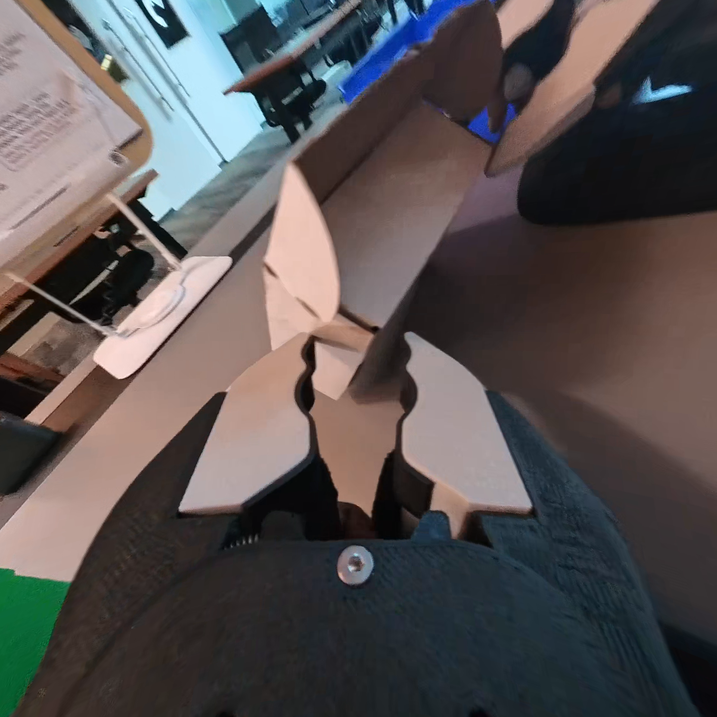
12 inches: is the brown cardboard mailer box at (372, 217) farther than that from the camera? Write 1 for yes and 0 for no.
0
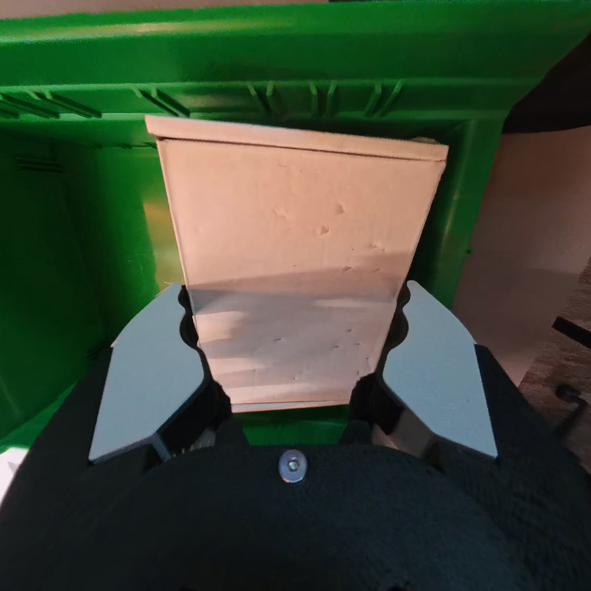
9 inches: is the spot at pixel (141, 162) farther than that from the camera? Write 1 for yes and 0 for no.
0
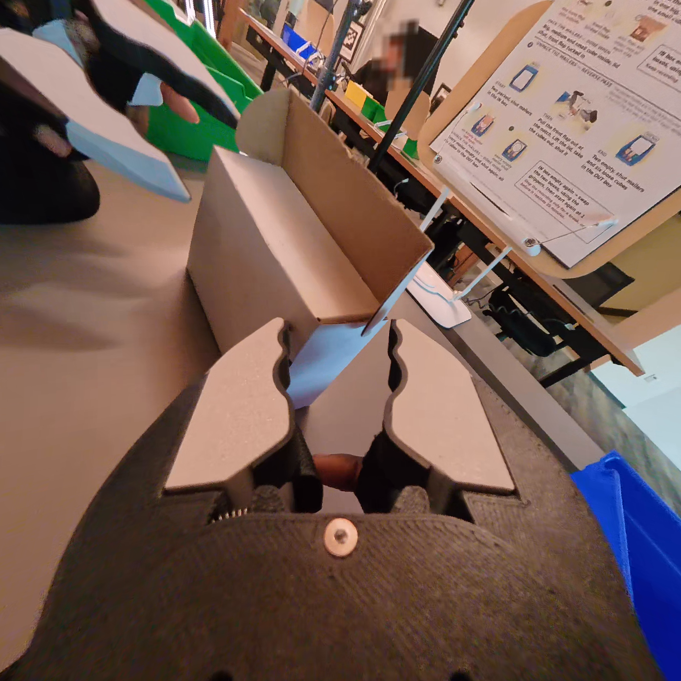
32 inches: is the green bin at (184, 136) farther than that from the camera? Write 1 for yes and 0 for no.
0
